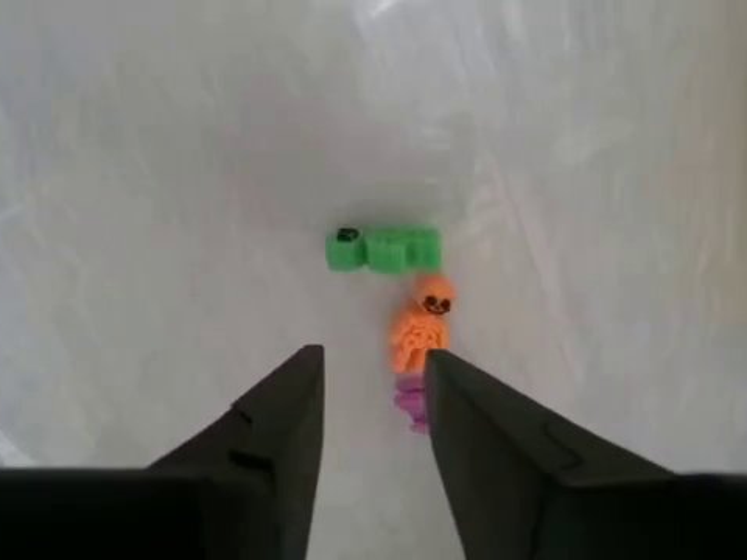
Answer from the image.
The gap between the jaw tips and the purple scrap located at (411, 399) is about 7.1 cm.
